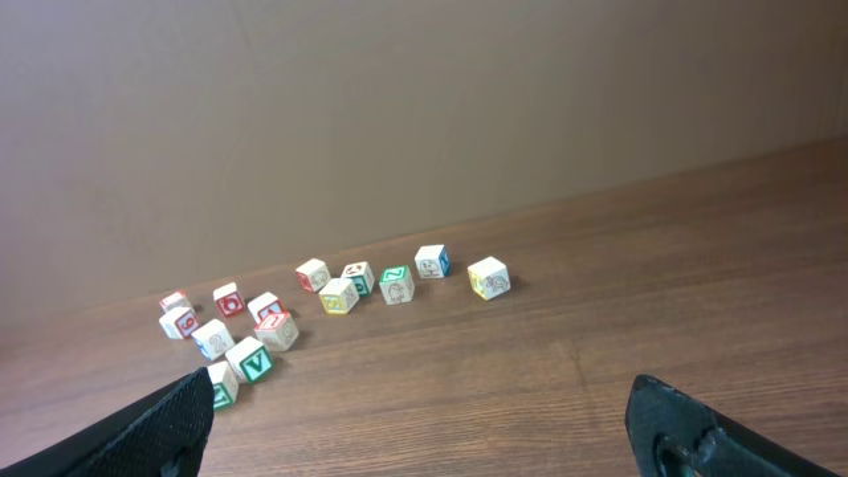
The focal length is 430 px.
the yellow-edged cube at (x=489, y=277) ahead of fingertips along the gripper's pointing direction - 30.8 cm
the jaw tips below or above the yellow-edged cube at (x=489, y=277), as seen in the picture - below
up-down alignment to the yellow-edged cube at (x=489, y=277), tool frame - 14.7 cm down
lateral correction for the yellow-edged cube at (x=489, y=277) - right
